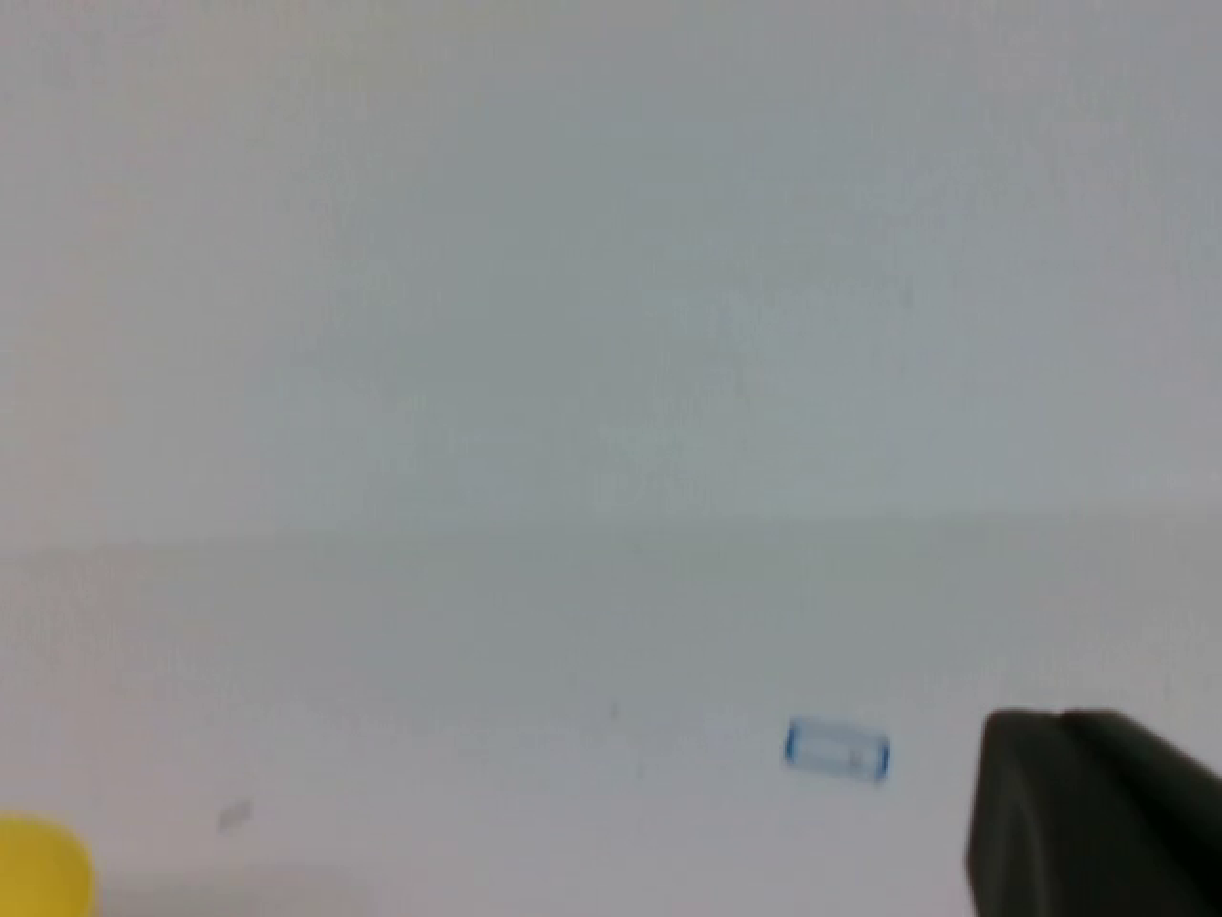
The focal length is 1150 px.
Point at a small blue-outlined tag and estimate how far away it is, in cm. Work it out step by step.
Position in the image: (839, 751)
Edges: (786, 739), (889, 759)
Size in the image = √((889 − 786)² + (759 − 739)²) = 105 px
True size ≈ 3.8 cm
Distance from the camera = focal length × true size / size in the image = 1150 × 3.8 / 105 = 41.6 cm
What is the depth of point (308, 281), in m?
0.489
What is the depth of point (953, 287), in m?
0.480
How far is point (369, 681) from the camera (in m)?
0.472
